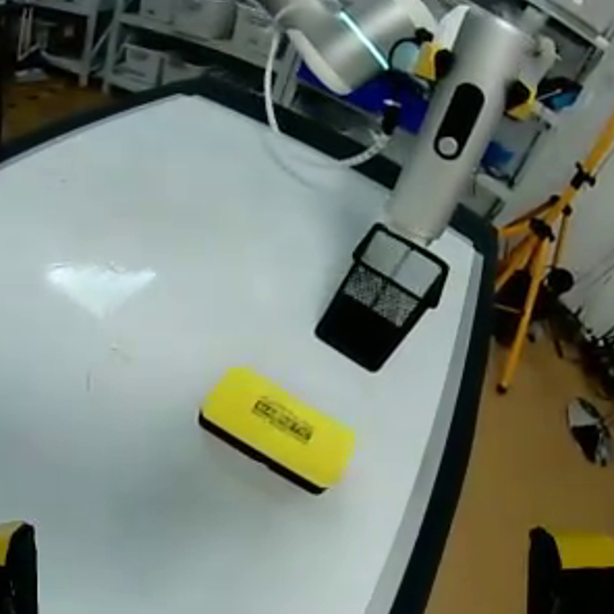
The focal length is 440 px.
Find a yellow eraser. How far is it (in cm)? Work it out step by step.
Position in the image: (305, 447)
Opposite edges: (213, 390), (344, 469)
Apparent size = sqrt((344 - 213)**2 + (469 - 390)**2) = 153 px
Real size ~ 10.8 cm
Distance = focal length * real size / apparent size = 440 * 10.8 / 153 = 31.1 cm
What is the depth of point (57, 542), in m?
0.23
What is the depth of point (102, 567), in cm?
22.9
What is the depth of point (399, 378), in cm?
40.9
